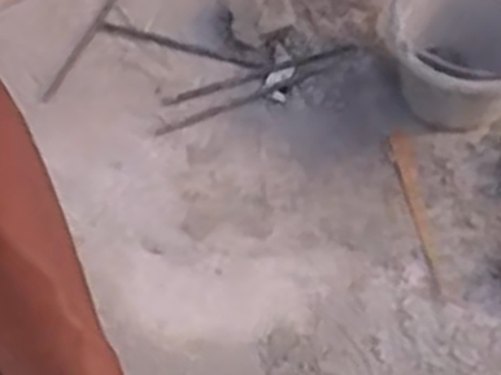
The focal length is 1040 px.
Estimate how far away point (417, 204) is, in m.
1.633
